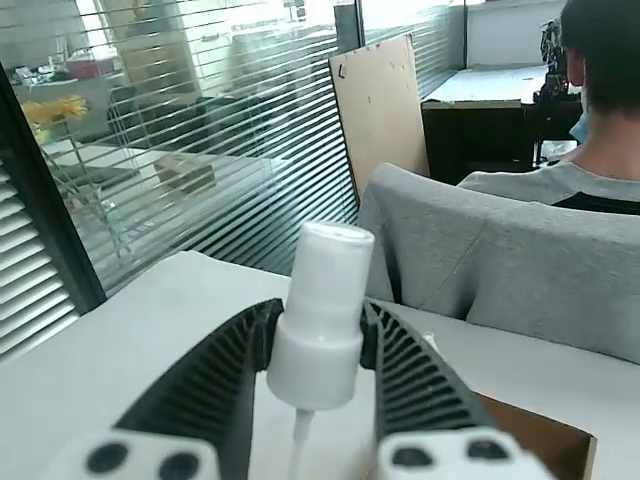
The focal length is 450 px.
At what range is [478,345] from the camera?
1.744 feet

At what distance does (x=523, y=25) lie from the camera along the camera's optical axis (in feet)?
6.256

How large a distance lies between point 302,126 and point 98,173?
0.592 metres

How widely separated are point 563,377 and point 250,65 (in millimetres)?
905

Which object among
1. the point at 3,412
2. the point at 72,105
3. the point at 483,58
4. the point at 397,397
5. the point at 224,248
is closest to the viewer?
the point at 397,397

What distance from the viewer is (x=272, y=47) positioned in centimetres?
110.0

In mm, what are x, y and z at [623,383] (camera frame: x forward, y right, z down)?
(465, 304, 148)

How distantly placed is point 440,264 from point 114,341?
0.453m

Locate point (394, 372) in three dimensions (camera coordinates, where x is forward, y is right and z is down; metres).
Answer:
(0.099, 0.015, 0.029)

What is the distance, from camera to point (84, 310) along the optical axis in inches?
28.62

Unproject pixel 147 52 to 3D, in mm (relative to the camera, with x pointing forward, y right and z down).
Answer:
(842, -336, -350)

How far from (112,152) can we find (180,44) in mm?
265

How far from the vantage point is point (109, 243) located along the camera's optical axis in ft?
2.702

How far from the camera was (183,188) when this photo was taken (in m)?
0.941

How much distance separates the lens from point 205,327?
621 millimetres

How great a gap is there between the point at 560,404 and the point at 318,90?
104.3 centimetres

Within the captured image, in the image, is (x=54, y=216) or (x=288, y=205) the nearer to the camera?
(x=54, y=216)

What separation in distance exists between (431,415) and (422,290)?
506mm

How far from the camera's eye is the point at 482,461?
2.85 inches

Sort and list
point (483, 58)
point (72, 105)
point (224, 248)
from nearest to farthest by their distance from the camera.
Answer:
point (72, 105), point (224, 248), point (483, 58)

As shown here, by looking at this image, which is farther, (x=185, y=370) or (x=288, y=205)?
(x=288, y=205)

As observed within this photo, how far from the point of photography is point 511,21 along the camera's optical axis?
1.925 metres
